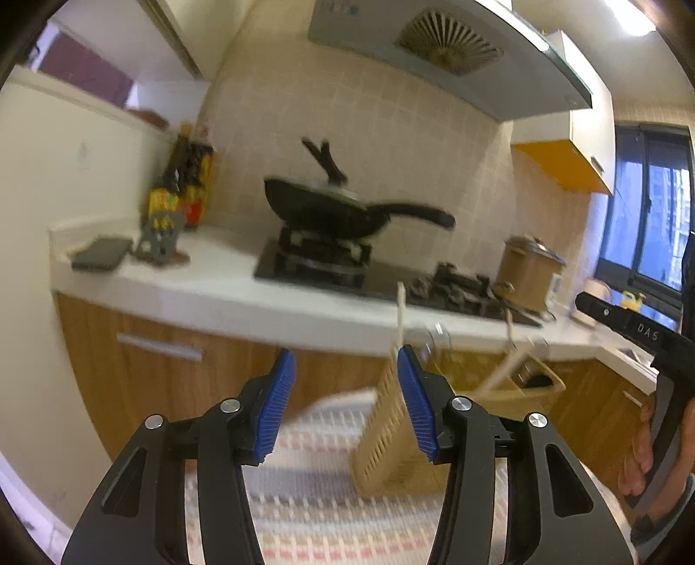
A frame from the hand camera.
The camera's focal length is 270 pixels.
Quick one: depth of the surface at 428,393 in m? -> 0.082
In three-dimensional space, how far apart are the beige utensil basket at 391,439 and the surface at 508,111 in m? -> 1.208
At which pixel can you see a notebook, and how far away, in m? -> not in view
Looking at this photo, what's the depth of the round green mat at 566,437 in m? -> not in the image
